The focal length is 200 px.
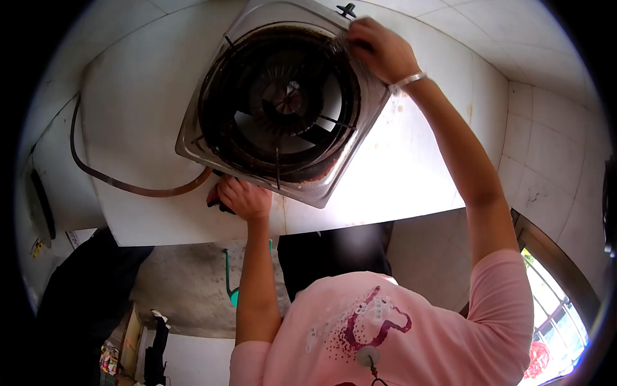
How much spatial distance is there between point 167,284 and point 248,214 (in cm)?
194.6

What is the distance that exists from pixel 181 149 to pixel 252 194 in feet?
0.574

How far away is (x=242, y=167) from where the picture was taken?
0.289 m

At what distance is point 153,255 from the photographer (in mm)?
1339

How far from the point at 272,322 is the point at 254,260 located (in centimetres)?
12.6

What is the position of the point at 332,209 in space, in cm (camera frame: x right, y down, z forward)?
(3.9, 1.0, 50.5)

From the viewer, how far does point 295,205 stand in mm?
473

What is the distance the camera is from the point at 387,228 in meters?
1.568

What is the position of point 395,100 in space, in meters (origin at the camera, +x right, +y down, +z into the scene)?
(0.189, -0.252, 0.401)

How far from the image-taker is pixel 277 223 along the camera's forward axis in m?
0.491

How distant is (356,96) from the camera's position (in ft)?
0.919

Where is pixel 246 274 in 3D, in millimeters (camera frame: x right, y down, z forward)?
(-127, 126, 329)

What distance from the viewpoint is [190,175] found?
35.3 cm

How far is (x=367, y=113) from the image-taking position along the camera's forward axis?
30.0 cm

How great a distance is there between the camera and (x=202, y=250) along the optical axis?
1369 mm

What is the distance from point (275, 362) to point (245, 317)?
0.097 m

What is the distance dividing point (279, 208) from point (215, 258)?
1301 millimetres

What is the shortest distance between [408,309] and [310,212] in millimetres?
332
